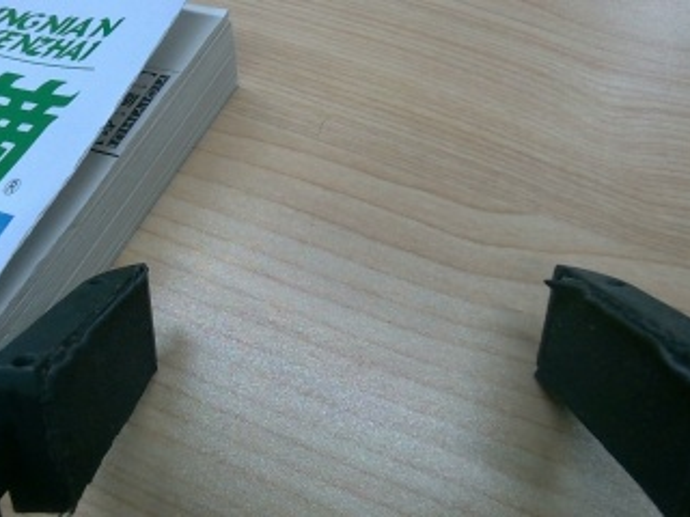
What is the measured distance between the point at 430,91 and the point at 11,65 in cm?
11.3

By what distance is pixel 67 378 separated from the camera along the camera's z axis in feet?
0.199

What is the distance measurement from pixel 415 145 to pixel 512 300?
1.98 inches

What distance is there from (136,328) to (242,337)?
2.8 centimetres

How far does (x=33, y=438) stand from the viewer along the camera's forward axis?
0.189 ft

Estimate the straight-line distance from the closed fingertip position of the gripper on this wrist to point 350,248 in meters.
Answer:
0.012

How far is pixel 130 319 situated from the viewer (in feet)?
0.258

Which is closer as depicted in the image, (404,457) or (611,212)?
(404,457)

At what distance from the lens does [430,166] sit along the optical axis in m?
0.131

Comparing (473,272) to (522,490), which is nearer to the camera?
(522,490)

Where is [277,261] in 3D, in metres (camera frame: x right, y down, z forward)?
(-0.017, 0.001, 0.114)

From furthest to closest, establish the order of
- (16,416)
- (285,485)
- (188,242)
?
(188,242), (285,485), (16,416)

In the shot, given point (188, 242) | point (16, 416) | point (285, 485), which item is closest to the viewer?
point (16, 416)

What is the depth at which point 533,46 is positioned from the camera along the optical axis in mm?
156

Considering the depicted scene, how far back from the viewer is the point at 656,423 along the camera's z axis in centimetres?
6.7

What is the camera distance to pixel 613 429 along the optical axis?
7.5 cm

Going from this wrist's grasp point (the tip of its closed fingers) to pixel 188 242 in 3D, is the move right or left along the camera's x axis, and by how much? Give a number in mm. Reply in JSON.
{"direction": "left", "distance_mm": 38}

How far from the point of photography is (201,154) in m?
0.127

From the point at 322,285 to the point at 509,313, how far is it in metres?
0.044

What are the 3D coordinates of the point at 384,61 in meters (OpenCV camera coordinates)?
(0.012, -0.062, 0.149)

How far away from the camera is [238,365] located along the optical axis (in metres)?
0.101

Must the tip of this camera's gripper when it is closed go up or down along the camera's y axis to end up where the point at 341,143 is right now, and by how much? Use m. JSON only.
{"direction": "up", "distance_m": 0.041}

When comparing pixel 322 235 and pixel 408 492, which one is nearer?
pixel 408 492

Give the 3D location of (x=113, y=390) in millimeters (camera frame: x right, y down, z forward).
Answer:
(-38, 22, 73)

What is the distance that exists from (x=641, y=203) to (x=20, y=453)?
146 millimetres

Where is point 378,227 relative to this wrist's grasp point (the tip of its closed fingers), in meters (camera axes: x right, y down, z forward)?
(0.009, -0.016, 0.008)
